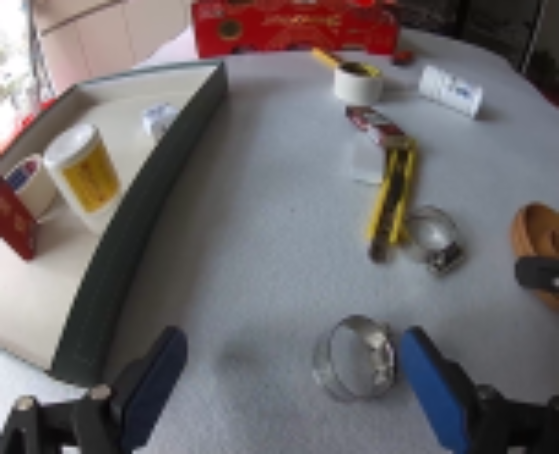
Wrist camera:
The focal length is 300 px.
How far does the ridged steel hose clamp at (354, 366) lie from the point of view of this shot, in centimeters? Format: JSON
{"value_cm": 11.8}

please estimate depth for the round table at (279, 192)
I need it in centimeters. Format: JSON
{"value_cm": 18.5}

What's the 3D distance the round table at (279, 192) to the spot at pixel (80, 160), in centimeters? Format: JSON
{"value_cm": 11.8}

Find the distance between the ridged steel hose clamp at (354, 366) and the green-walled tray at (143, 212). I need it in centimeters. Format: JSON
{"value_cm": 13.5}

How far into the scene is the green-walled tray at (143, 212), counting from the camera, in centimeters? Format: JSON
{"value_cm": 15.5}

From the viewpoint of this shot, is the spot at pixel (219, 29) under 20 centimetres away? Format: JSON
{"value": false}

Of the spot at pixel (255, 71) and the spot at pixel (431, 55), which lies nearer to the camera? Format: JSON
{"value": "spot at pixel (255, 71)"}

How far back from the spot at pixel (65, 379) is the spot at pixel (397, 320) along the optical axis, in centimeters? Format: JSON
{"value_cm": 4.4}

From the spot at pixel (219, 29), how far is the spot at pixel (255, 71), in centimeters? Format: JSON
{"value_cm": 9.9}

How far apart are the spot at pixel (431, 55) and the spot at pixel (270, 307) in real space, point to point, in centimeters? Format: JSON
{"value_cm": 51.3}

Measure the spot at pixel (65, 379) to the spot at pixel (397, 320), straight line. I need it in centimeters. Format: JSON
{"value_cm": 15.4}

